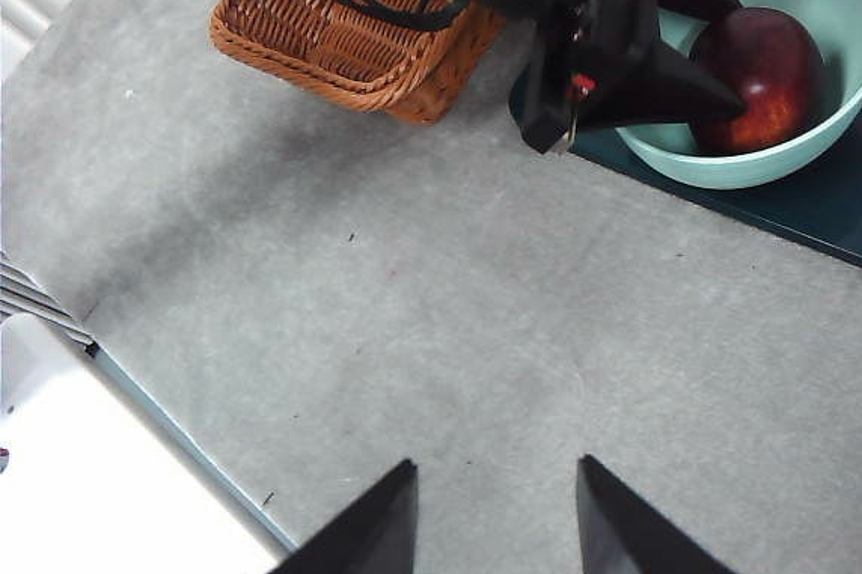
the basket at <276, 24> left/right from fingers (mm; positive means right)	-150
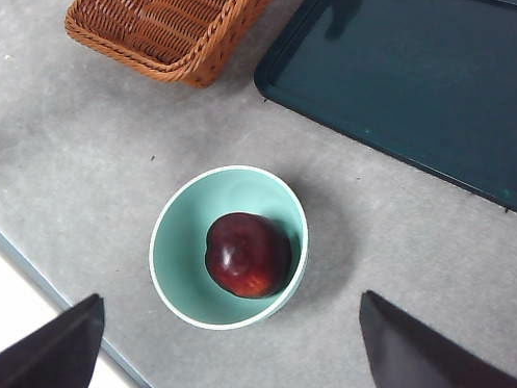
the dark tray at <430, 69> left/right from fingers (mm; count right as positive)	+159
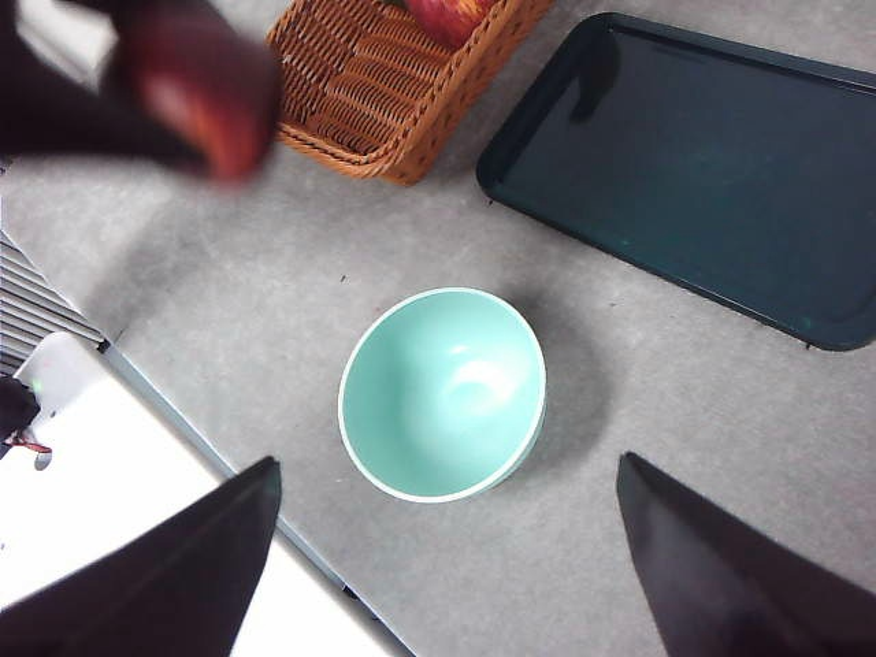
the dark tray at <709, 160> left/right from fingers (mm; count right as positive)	+159
